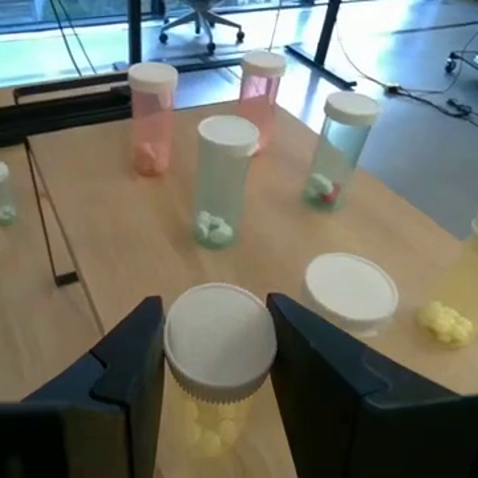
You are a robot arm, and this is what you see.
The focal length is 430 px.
- Would getting the white cap at column 219, row 347 to the pink medicine bottle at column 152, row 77 involve moving it closer to the camera or farther from the camera?
- farther
- Would the pink medicine bottle be narrow enough to fit between fingers spread 4.1 centimeters apart? Return a boolean.
- true
- Starting at the pink medicine bottle in the picture, would you move down or up to reach the white cap at column 219, row 347?
- down
